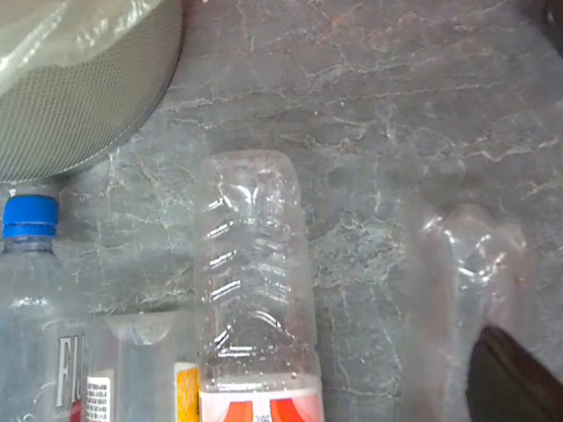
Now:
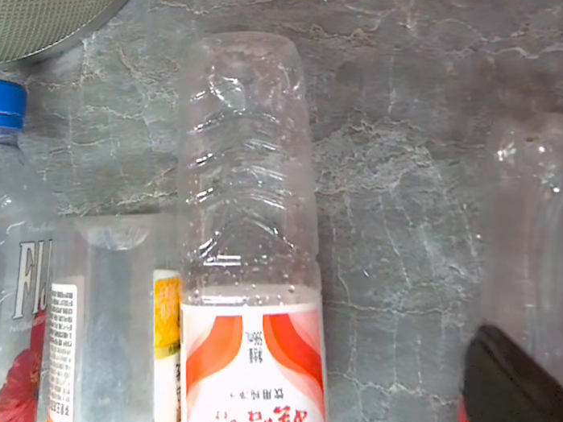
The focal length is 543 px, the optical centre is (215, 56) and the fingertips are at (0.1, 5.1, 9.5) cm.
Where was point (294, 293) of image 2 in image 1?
[296, 379]
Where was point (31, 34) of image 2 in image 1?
[66, 154]
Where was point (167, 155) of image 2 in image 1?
[183, 256]
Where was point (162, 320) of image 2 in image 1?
[183, 408]
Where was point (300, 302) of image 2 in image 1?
[302, 387]
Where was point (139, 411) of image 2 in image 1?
out of view
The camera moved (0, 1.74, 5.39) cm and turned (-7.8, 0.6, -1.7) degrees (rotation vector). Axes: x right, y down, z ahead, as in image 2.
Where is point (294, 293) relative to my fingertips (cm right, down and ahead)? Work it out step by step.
Match in image 1: (296, 379)
Lens distortion: small, but non-square pixels can throw off triangulation
Depth ~ 21.6 cm
Right of the camera ~ 3.2 cm
Down from the camera ~ 8.8 cm
Offset = (right, down, depth) - fingertips = (3.2, 8.8, 21.6) - (0.1, 5.1, 9.5) = (3.1, 3.7, 12.1) cm
Would closing now pinch that exact spot? no
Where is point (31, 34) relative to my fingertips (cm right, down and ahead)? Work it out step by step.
Match in image 1: (66, 154)
Lens distortion: small, but non-square pixels can throw off triangulation
Depth ~ 28.8 cm
Right of the camera = (x - centre x) * depth / focal length = (31 - 215) * 28.8 / 543 = -9.8 cm
Down from the camera = (y - centre y) * depth / focal length = (34 - 56) * 28.8 / 543 = -1.2 cm
Offset = (right, down, depth) - fingertips = (-9.8, -1.2, 28.8) - (0.1, 5.1, 9.5) = (-9.9, -6.3, 19.3) cm
Would closing now pinch that exact spot? no
